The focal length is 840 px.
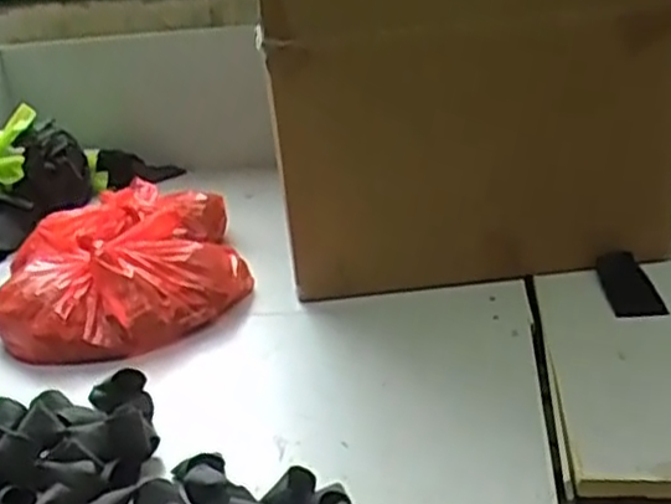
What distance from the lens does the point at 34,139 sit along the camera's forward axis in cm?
128.8

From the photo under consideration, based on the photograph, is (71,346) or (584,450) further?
(71,346)

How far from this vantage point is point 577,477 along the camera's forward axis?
66.7 centimetres

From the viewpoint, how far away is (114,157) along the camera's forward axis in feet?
4.743

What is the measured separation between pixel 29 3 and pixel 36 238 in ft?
2.007

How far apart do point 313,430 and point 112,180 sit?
2.774 ft

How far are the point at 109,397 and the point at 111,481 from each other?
0.376ft

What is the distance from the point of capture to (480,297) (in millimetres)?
968

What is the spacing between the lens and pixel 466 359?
0.865 m

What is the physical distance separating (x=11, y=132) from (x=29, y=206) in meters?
0.118

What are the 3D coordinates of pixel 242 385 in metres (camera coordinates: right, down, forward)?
(-0.095, 0.136, 0.865)

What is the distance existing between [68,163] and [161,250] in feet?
1.350

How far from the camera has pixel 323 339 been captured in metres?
0.920

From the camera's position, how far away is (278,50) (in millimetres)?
862

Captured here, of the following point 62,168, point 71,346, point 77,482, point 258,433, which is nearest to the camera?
point 77,482

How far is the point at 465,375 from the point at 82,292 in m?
0.436

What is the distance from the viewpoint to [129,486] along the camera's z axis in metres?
0.674

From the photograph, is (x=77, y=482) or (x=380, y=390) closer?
(x=77, y=482)

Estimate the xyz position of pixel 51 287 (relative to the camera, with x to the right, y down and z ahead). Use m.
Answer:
(-0.319, 0.040, 0.959)

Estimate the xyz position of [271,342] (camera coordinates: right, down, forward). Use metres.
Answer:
(-0.069, 0.097, 0.912)

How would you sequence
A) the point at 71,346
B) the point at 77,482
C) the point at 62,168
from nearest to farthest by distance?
the point at 77,482, the point at 71,346, the point at 62,168

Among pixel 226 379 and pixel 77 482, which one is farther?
pixel 226 379

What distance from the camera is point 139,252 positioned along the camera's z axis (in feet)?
3.299
